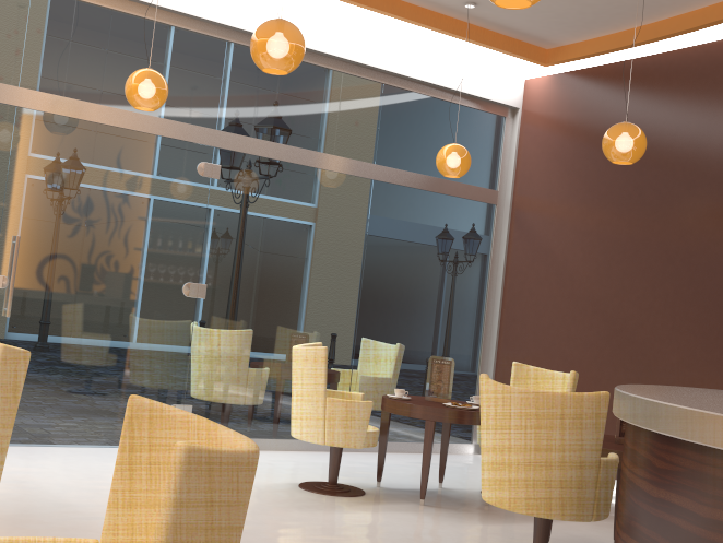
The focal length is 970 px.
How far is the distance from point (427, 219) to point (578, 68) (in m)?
2.11

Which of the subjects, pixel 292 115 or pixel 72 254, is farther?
pixel 292 115

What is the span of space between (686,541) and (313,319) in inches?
228

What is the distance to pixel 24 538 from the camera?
2205 millimetres

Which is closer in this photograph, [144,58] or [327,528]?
[327,528]

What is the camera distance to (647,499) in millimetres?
3249

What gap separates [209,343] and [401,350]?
201 centimetres

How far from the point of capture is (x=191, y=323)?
7905 millimetres

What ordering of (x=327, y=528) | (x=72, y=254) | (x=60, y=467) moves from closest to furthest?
(x=327, y=528)
(x=60, y=467)
(x=72, y=254)

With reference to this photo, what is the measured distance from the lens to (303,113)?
847cm

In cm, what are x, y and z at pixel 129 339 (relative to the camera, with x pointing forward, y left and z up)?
(760, 184, -54)

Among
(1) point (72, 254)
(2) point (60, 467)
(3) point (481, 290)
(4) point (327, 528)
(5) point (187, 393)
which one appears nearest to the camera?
(4) point (327, 528)

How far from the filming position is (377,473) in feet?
23.8

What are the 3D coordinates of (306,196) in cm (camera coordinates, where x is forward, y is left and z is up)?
(851, 49, 66)

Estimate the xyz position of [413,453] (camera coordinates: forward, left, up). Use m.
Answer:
(9.23, -0.49, -1.73)

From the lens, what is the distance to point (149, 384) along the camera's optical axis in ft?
25.3

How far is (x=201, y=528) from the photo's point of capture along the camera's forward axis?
1702 millimetres

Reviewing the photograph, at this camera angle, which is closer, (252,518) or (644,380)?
(252,518)

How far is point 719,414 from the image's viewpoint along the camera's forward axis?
284cm

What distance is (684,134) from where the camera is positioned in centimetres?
818

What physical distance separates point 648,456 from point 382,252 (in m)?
5.83

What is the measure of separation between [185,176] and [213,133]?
441mm

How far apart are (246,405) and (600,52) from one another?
4.48 m
